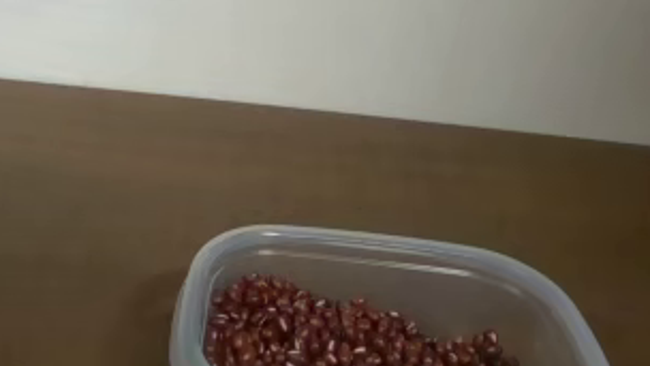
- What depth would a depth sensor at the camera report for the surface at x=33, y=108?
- 55.4 cm.
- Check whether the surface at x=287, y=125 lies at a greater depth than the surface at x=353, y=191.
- Yep.
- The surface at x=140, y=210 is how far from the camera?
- 44.9 cm.
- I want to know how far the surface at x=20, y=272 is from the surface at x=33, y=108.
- 22.5 cm.
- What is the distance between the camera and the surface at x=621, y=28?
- 61.3 cm.
